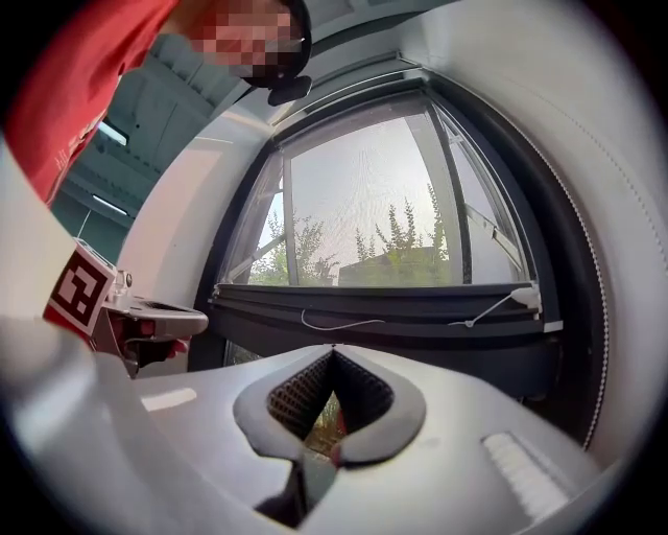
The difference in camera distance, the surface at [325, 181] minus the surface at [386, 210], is 99 millimetres.
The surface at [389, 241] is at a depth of 526 millimetres.
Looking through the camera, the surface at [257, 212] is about 571 millimetres away.
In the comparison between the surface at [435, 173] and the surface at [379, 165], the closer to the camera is the surface at [435, 173].
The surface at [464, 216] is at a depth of 365 millimetres.
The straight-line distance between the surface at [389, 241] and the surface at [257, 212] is 510 millimetres.
